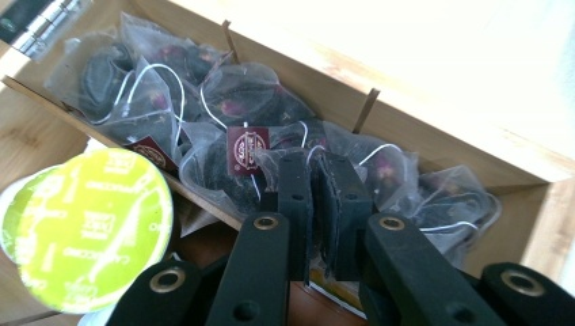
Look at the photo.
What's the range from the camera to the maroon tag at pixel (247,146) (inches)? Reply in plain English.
From the viewpoint of this photo, the maroon tag at pixel (247,146) is 5.0 in away.

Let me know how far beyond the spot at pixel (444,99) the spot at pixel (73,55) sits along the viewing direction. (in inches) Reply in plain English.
Measured from the camera, the spot at pixel (73,55) sits behind the spot at pixel (444,99) by 0.9 in.

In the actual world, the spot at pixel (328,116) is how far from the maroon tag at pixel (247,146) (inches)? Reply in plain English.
The distance separating the spot at pixel (328,116) and the maroon tag at pixel (247,146) is roughly 1.7 in.

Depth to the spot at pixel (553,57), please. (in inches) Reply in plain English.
The scene depth at the spot at pixel (553,57) is 7.8 in.

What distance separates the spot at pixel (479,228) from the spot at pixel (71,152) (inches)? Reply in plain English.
The real-world distance between the spot at pixel (479,228) and the spot at pixel (71,152) is approximately 8.2 in.

